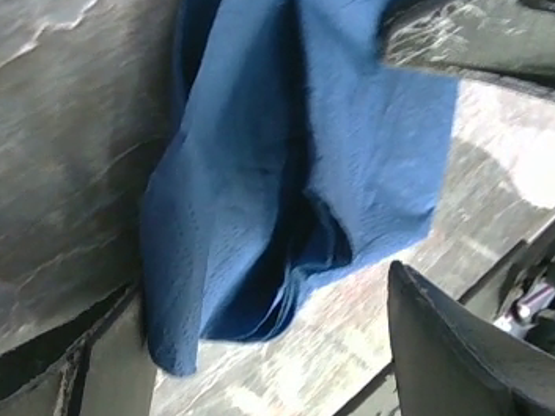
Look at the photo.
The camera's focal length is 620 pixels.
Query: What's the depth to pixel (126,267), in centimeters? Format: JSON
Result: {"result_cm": 14.2}
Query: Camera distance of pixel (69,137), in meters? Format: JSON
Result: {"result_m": 0.110}
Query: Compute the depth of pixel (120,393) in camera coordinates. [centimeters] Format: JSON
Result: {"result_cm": 10.8}
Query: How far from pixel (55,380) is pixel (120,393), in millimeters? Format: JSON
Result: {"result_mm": 28}
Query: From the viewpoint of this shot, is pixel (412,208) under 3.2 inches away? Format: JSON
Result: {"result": false}
